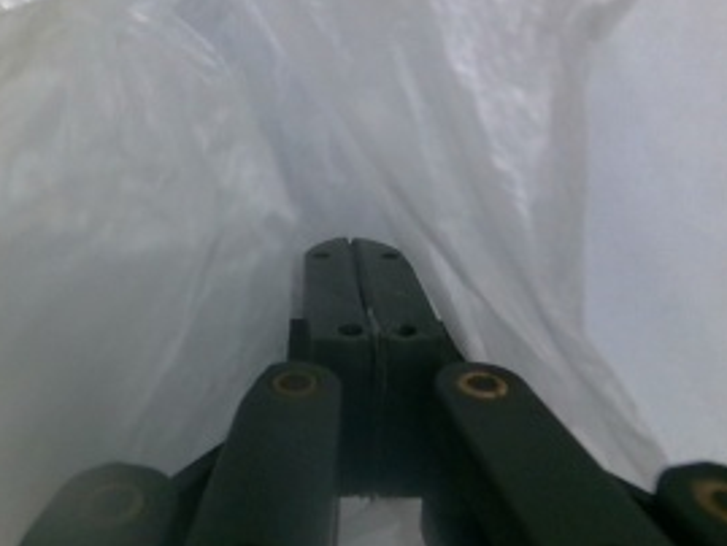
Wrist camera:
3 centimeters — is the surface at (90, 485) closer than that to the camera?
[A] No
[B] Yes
A
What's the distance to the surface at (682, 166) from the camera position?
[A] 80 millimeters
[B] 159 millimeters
B
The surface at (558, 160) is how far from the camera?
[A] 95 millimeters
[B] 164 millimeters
B
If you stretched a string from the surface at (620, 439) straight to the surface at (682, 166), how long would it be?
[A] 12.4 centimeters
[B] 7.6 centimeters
B
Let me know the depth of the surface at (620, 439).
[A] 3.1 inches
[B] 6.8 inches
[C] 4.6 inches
B
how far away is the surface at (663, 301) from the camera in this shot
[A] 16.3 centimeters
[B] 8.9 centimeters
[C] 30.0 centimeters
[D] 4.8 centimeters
A
